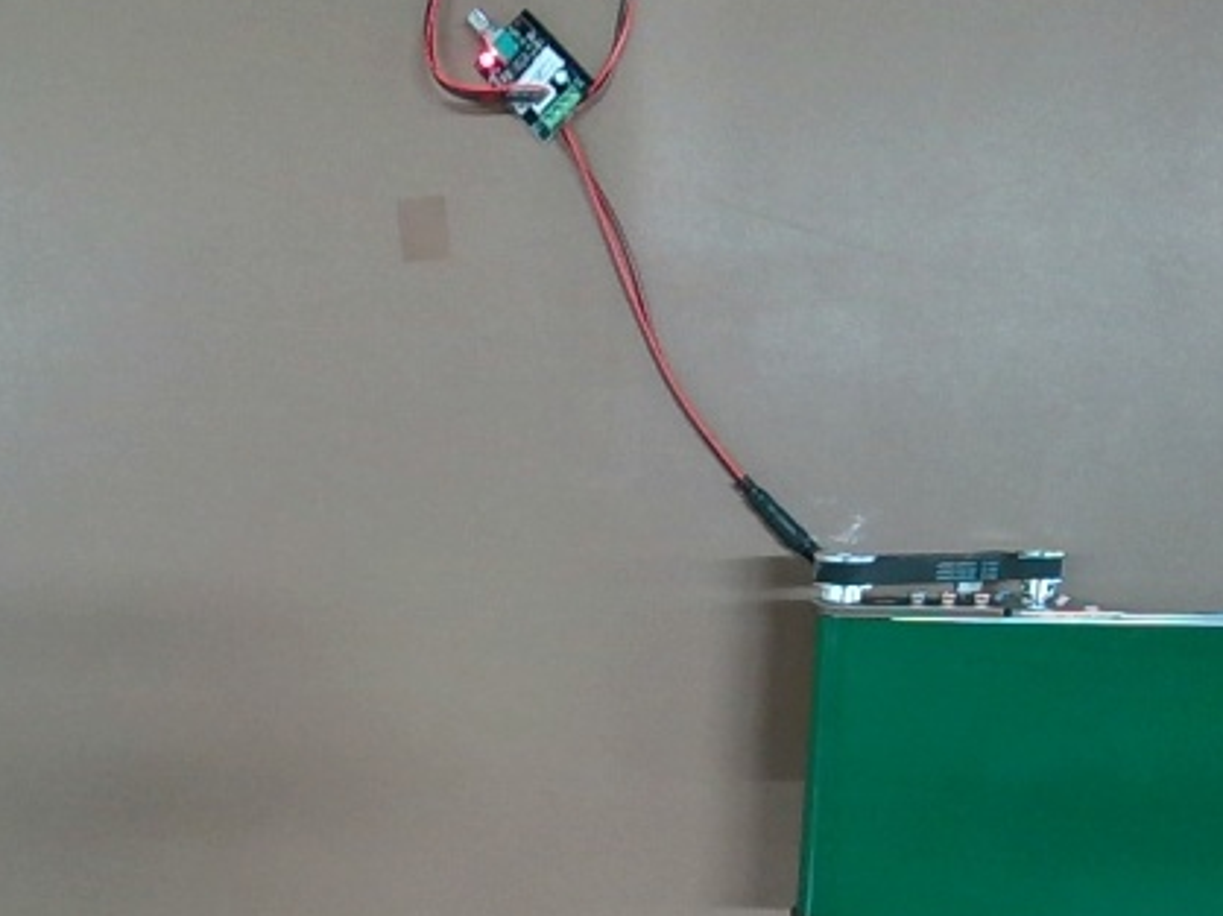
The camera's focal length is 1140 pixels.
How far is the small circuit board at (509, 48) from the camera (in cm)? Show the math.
True span ≈ 6.7 cm
Edges: (474, 11), (572, 116)
Span in the image = √((572 - 474)² + (116 - 11)²) = 144 px
Distance = focal length × true span / span in the image = 1140 × 6.7 / 144 = 53.0 cm
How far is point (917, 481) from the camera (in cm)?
56.2
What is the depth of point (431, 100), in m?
0.541
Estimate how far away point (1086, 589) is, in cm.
56.7
